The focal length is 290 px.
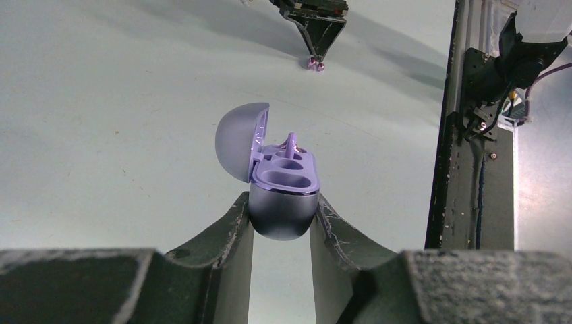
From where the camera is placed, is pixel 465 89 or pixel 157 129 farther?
pixel 465 89

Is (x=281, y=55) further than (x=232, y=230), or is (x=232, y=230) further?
(x=281, y=55)

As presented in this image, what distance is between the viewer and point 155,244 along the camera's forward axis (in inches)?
13.53

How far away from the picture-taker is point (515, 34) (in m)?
0.424

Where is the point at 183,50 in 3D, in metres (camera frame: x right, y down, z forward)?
(-0.164, -0.175, 0.451)

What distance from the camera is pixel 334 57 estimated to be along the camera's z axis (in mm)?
509

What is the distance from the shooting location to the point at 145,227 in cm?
34.9

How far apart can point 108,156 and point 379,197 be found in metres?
0.374

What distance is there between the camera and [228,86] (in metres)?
0.444

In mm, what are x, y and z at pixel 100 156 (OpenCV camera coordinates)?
(-239, -7, 368)

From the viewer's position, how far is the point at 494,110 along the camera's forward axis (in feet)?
1.703

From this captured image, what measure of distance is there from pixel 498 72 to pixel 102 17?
64.0 cm

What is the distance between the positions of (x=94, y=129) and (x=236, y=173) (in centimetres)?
36.2

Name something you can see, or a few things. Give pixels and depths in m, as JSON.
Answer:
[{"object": "lavender charging case", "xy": [283, 182], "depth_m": 0.111}]

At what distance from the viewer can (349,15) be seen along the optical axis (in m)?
0.556

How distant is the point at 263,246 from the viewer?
81 mm

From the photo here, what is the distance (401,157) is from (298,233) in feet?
1.346

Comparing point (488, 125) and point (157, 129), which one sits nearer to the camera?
point (157, 129)
